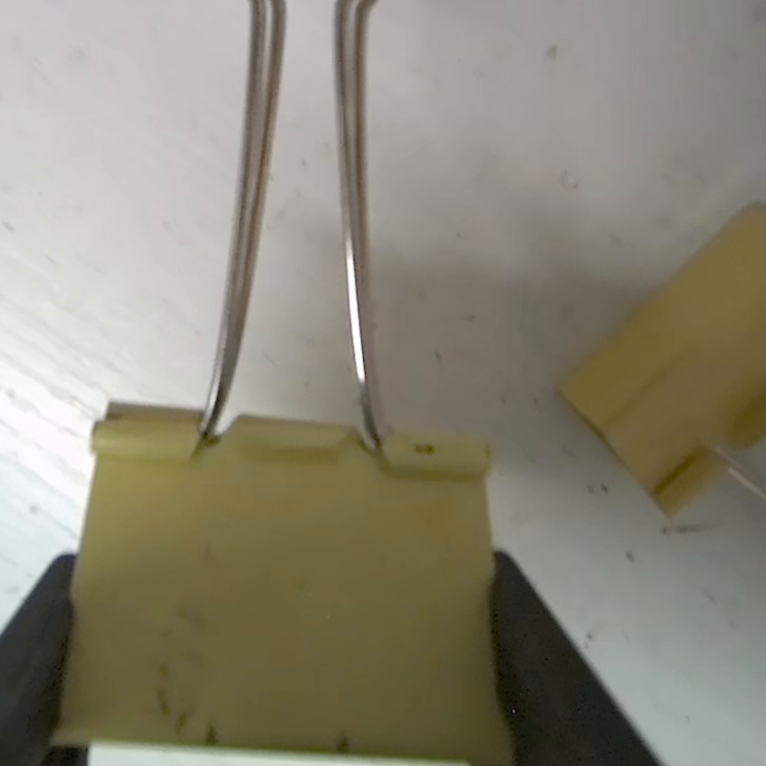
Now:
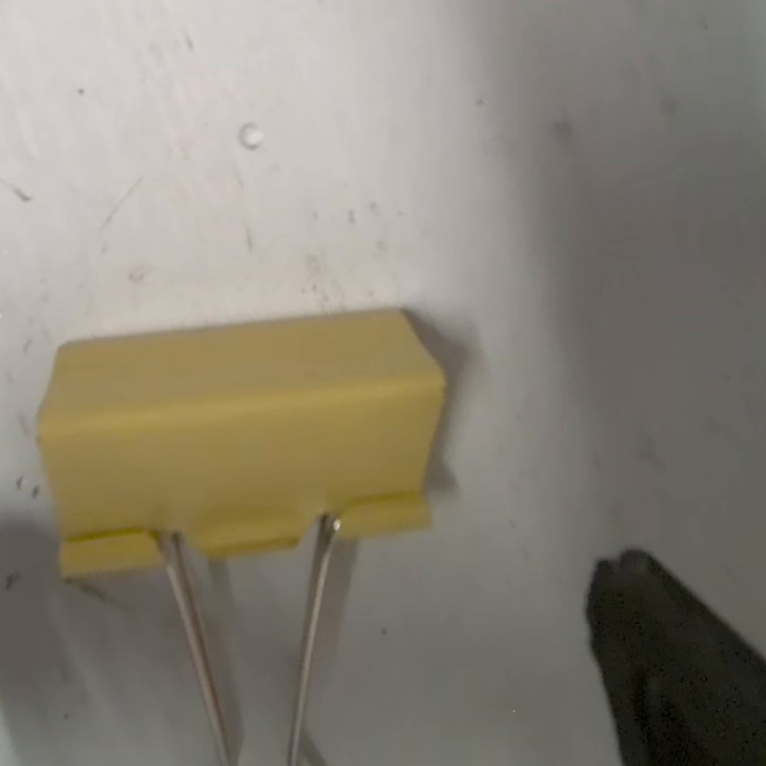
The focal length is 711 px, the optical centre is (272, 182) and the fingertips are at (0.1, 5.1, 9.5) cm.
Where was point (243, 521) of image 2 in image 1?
[759, 411]
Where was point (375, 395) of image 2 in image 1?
out of view
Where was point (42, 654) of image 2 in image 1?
[686, 592]
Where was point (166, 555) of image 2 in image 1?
[721, 461]
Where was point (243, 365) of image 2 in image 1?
[678, 314]
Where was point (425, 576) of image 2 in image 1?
out of view
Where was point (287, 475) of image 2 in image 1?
[757, 360]
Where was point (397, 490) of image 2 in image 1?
out of view
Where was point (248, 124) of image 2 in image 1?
[563, 173]
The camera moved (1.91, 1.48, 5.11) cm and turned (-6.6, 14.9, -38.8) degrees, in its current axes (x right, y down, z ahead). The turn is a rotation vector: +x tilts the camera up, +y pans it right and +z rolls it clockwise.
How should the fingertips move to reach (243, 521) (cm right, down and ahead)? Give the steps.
In image 1: (759, 411)
Lens distortion: small, but non-square pixels can throw off triangulation
Depth by eye ≈ 9.3 cm
Right of the camera ≈ -0.4 cm
Down from the camera ≈ 4.2 cm
Offset = (right, down, depth) - fingertips = (-0.4, 4.2, 9.3) - (0.1, 5.1, 9.5) = (-0.5, -0.9, -0.2) cm
If I closed now, would that point be between the fingertips? yes
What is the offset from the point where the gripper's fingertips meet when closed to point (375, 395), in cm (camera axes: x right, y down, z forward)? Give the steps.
In image 1: out of view, so can't triangulate
Depth by eye ≈ 8.8 cm
Right of the camera ≈ 1.3 cm
Down from the camera ≈ 2.5 cm
Offset = (right, down, depth) - fingertips = (1.3, 2.5, 8.8) - (0.1, 5.1, 9.5) = (1.2, -2.6, -0.7) cm
If I closed now, would that point be between the fingertips? no
